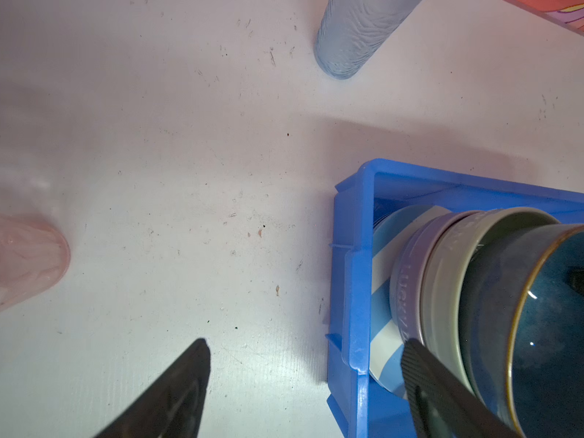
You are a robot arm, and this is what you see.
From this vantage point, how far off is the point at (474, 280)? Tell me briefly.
The point at (474, 280) sits 159 millimetres from the camera.
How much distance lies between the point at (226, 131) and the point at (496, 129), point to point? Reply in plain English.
Straight-line distance, the point at (226, 131) to the point at (496, 129): 424 millimetres.
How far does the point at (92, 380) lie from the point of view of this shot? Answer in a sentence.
As far as I can tell, the point at (92, 380) is 238 millimetres from the camera.
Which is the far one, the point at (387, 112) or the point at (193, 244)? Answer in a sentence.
Seen from the camera, of the point at (387, 112) and the point at (193, 244) the further one is the point at (387, 112).
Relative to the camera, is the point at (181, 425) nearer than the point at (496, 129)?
Yes.
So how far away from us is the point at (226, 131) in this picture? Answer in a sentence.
Relative to the camera, the point at (226, 131) sits at a depth of 278 millimetres.
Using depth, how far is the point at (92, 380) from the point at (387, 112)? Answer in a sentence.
Taking depth into account, the point at (92, 380) and the point at (387, 112) are 430 millimetres apart.
